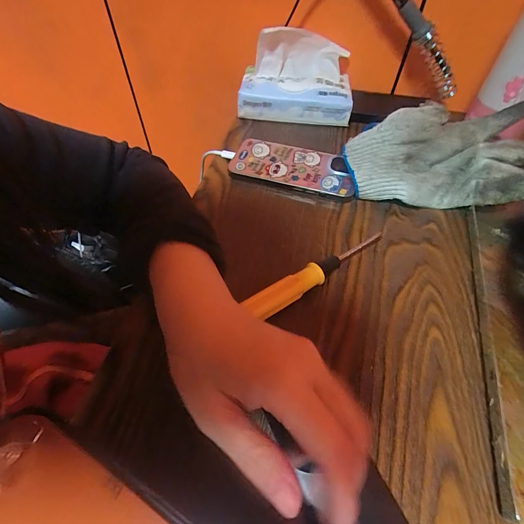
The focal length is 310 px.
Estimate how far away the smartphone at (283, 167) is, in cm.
34.7
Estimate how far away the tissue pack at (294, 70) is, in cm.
41.3
